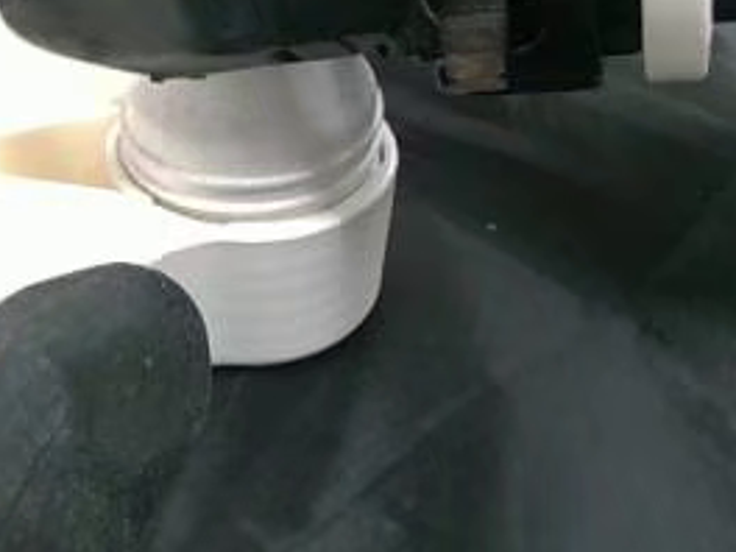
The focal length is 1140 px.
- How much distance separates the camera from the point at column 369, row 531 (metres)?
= 0.189
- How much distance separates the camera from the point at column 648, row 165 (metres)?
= 0.269
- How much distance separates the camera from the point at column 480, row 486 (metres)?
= 0.198
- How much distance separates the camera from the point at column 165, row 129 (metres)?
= 0.194
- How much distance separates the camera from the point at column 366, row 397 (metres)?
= 0.213
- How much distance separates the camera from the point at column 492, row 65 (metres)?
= 0.168
